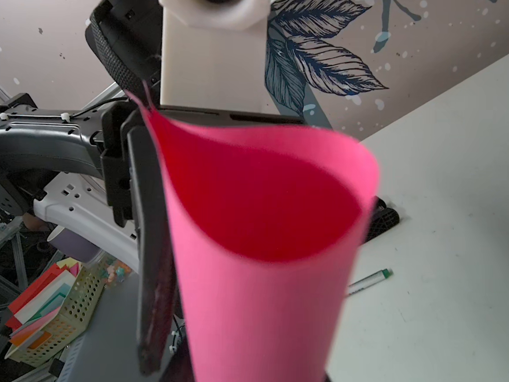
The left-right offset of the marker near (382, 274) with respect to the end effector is 0.186 metres to the right.
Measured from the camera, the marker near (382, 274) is 0.397 metres away.
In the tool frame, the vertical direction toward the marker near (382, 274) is down.
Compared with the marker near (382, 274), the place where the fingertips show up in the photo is lower.
